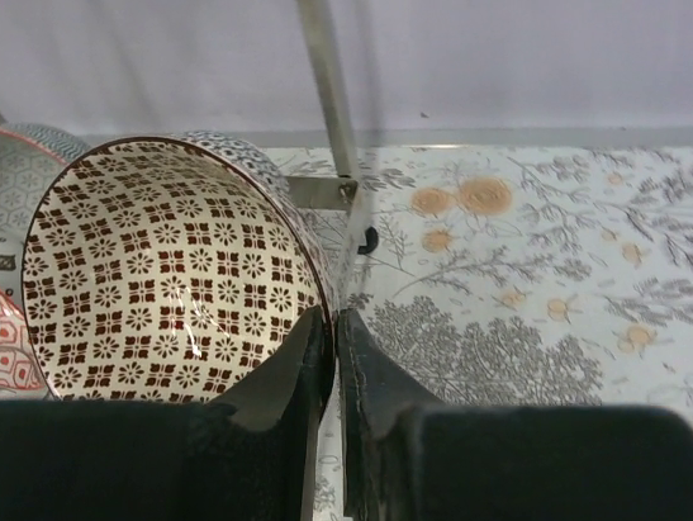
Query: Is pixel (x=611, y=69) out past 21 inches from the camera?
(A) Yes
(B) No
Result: B
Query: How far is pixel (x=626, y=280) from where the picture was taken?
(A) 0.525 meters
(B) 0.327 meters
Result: B
